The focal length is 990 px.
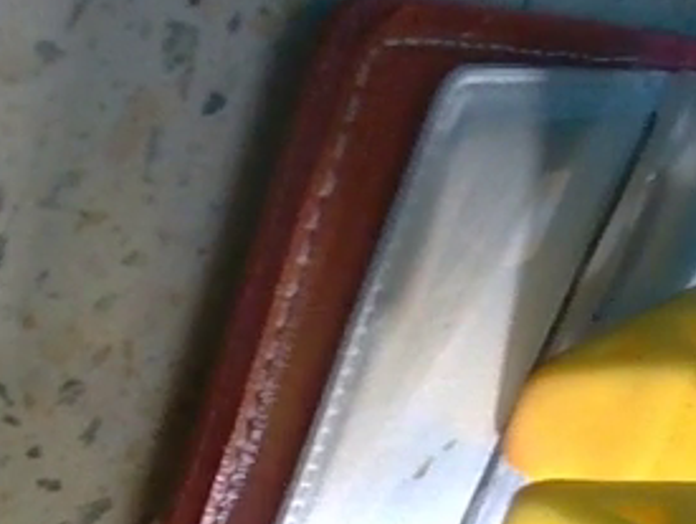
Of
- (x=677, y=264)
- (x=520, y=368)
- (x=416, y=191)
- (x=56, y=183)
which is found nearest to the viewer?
(x=56, y=183)

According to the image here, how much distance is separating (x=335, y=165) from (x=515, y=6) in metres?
0.031

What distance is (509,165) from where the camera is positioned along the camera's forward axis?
0.338 feet

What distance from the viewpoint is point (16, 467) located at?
0.072 meters

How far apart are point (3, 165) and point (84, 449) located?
0.029 metres

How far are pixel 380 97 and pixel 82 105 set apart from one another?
0.084 ft

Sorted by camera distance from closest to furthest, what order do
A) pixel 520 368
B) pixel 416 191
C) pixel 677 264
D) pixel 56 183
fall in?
1. pixel 56 183
2. pixel 416 191
3. pixel 520 368
4. pixel 677 264

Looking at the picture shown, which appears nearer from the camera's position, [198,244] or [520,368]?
[198,244]

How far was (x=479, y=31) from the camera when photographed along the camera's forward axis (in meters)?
0.085

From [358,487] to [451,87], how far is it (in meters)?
0.048

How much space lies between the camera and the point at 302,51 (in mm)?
75

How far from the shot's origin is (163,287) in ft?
0.247

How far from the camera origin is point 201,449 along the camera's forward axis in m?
0.085

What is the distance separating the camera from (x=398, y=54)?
3.01 inches

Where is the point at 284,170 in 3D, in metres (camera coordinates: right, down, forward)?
(-0.005, -0.007, 0.077)

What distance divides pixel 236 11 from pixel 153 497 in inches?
1.80

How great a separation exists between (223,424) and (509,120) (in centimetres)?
4.0

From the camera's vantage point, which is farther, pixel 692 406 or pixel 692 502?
pixel 692 406

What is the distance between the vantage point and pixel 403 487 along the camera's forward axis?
122mm

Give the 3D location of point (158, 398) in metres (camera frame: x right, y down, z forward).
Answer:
(-0.016, 0.012, 0.082)

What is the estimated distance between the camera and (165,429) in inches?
3.36

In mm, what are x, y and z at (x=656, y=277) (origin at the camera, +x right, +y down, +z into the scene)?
(46, 2, 154)

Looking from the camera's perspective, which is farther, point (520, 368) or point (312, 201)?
point (520, 368)
